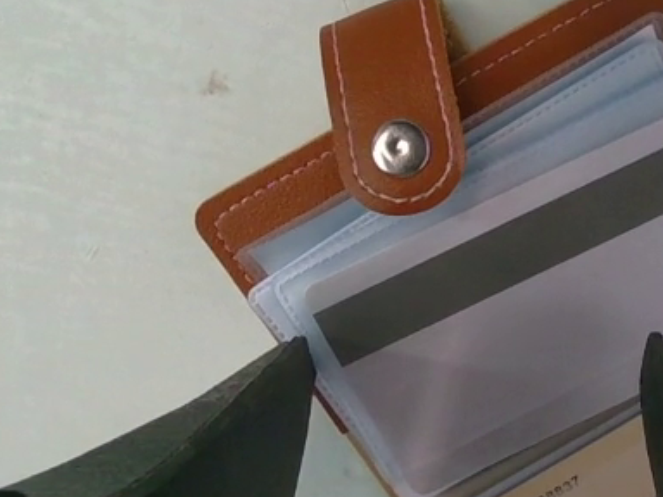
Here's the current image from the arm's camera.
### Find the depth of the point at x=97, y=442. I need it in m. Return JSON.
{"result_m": 0.168}

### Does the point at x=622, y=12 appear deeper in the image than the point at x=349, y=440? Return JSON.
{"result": false}

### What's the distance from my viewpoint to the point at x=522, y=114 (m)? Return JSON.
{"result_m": 0.140}

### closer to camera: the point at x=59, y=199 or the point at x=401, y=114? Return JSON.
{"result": "point at x=401, y=114"}

